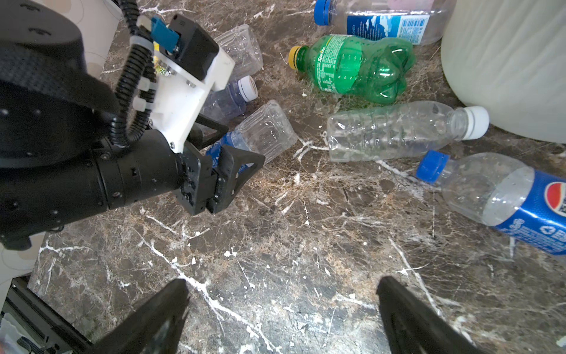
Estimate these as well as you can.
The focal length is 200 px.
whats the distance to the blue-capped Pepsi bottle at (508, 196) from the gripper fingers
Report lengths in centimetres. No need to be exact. about 20 centimeters
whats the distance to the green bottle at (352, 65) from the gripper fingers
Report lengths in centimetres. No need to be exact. about 22 centimeters
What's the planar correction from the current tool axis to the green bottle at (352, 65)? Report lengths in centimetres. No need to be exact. right by 8 centimeters / up by 9 centimeters
